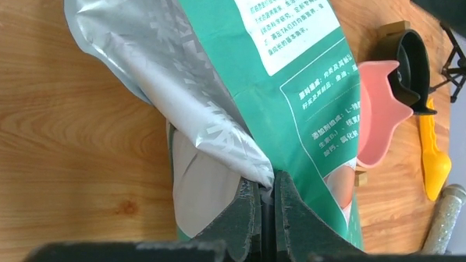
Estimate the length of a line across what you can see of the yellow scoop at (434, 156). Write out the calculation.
Actual size ≈ 5.2 cm
Opposite edges: (421, 158), (447, 155)
Size in the image = √((447 − 421)² + (158 − 155)²) = 26 px
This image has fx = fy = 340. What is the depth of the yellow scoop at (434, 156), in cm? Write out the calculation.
Depth = focal length × actual size / size in the image = 340 × 5.2 / 26 = 68.0 cm
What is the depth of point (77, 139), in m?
0.224
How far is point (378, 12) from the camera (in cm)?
53.7
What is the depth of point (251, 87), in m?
0.132
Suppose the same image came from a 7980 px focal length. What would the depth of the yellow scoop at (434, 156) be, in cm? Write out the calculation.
Depth = focal length × actual size / size in the image = 7980 × 5.2 / 26 = 1596.0 cm
